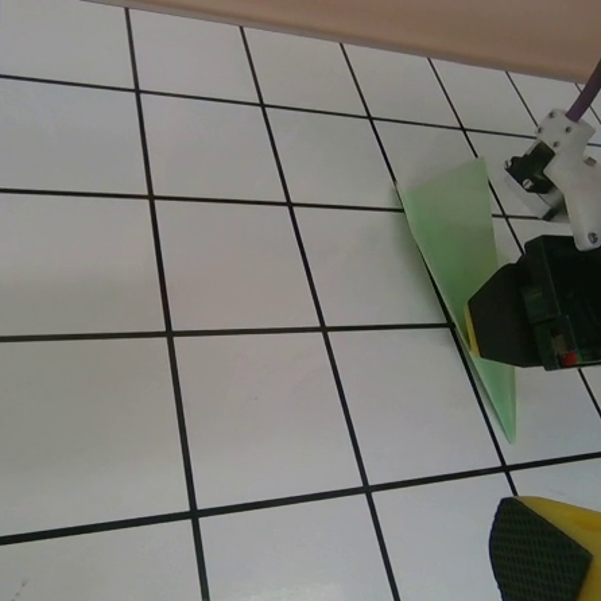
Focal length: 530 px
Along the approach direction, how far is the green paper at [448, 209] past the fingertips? 0.340m.
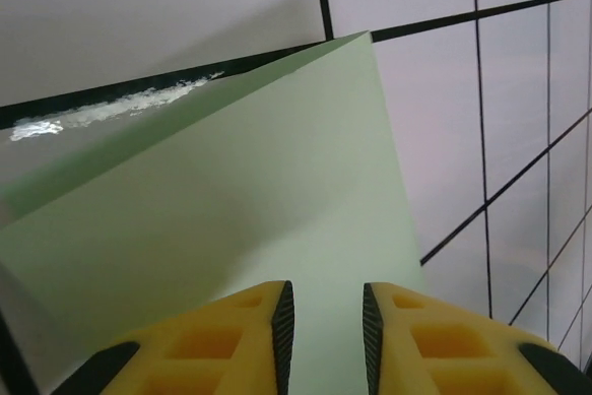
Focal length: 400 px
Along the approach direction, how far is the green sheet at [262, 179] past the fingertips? 0.024m.
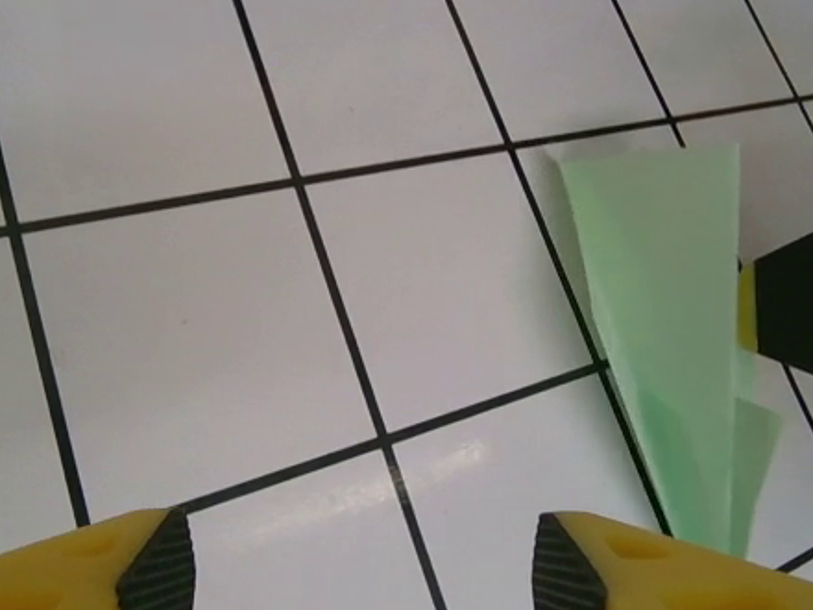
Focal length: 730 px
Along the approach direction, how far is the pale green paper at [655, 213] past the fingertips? 0.207m.
